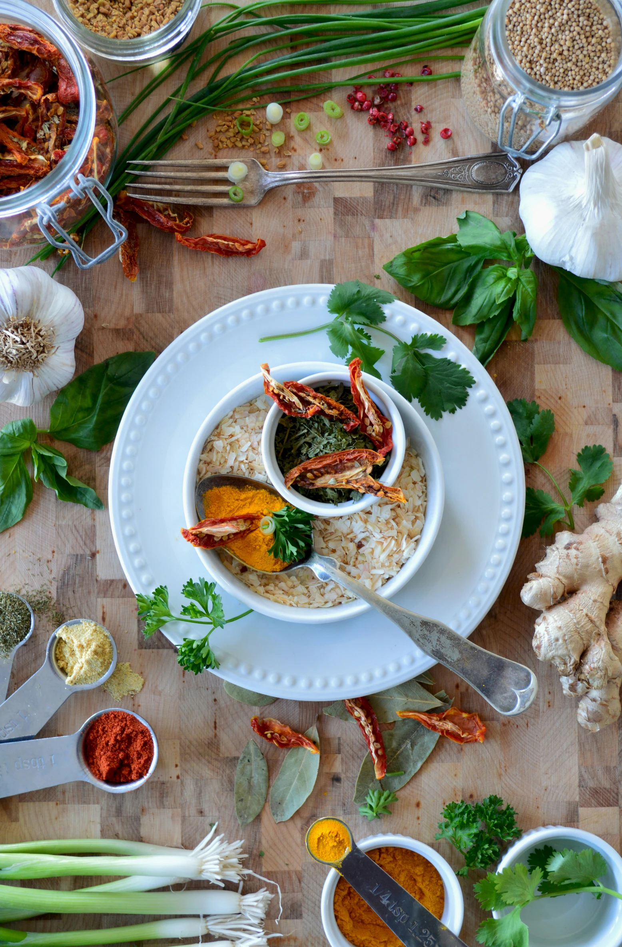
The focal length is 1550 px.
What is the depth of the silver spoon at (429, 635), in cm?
65.6
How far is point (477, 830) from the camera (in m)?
0.707
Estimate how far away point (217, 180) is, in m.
0.717
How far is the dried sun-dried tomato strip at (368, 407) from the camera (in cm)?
66.3
